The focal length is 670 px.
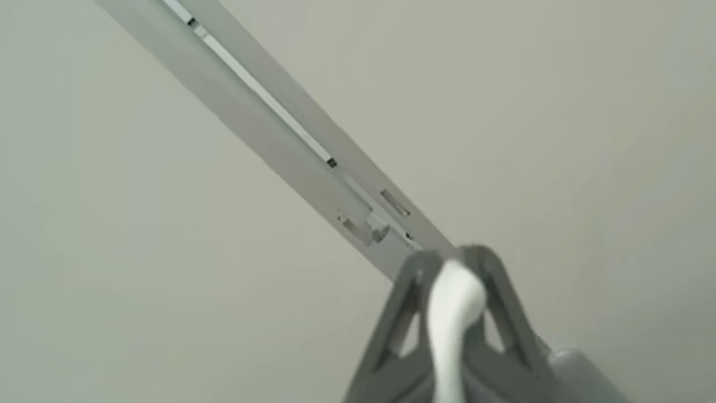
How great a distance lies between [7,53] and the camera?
0.64 meters

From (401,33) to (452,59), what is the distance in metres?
0.05

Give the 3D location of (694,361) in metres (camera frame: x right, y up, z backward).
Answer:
(0.343, -0.164, -0.654)

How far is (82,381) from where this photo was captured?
0.87 m

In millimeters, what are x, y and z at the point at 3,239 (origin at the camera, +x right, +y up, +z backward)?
(-381, -42, -765)

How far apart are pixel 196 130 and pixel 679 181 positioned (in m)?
0.44

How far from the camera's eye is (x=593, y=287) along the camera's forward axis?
63.9 centimetres

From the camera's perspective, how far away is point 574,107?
0.55 metres

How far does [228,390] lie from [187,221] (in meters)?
0.23

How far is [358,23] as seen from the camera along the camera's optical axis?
0.56 metres

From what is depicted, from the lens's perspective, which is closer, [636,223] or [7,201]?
[636,223]

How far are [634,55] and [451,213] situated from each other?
21.7 cm

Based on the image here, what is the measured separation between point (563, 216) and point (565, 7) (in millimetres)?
193

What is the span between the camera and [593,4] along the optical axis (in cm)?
50.3

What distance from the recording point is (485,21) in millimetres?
529

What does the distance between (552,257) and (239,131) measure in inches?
12.45

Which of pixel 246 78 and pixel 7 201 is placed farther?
pixel 7 201

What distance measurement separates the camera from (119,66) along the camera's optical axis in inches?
24.50

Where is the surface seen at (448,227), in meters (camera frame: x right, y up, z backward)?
(0.088, -0.025, -0.642)

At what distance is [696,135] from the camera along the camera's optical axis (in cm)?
53.6
